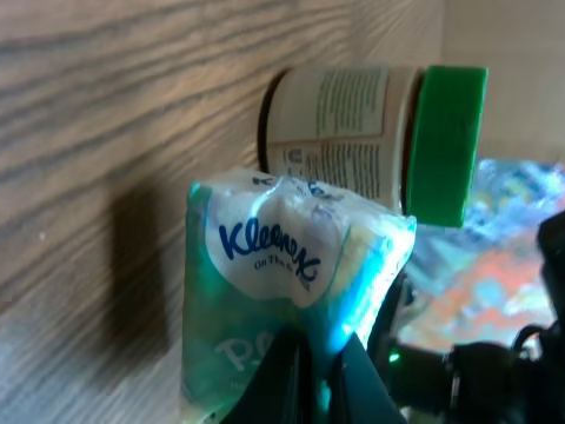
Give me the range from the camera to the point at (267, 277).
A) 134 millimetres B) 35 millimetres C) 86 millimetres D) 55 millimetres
C
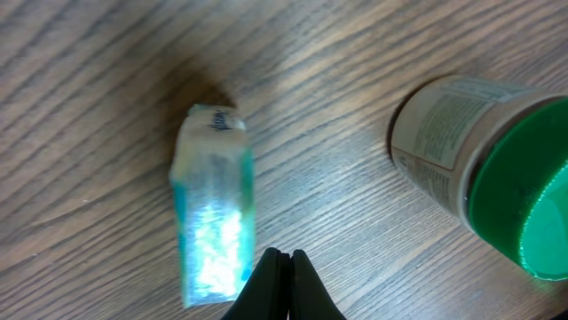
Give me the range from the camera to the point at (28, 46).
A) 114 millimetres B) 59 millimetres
A
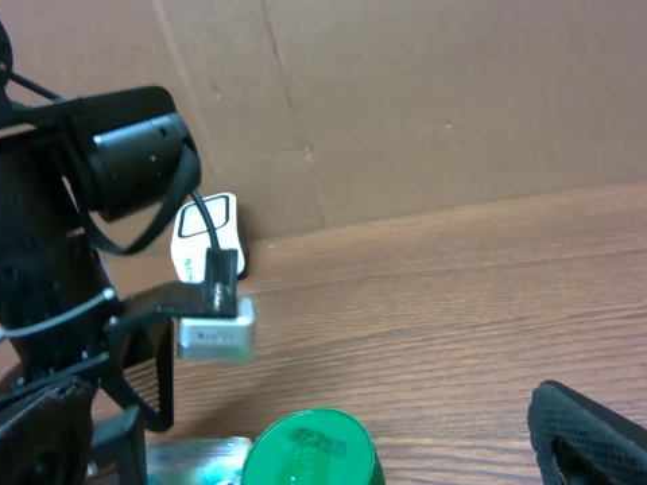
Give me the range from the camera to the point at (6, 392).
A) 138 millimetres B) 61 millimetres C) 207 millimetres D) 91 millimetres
C
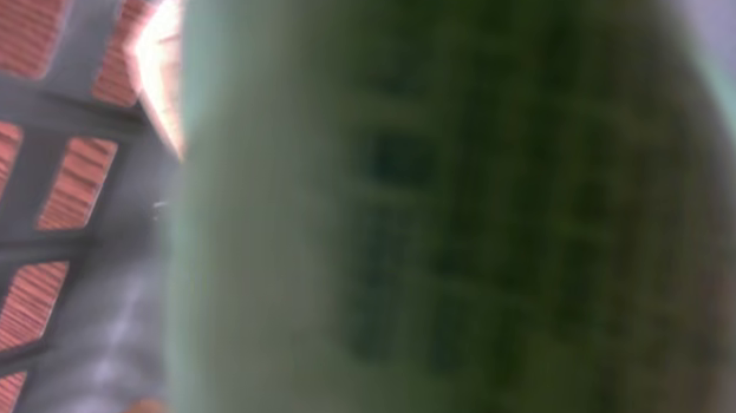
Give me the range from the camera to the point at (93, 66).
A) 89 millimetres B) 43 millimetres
A
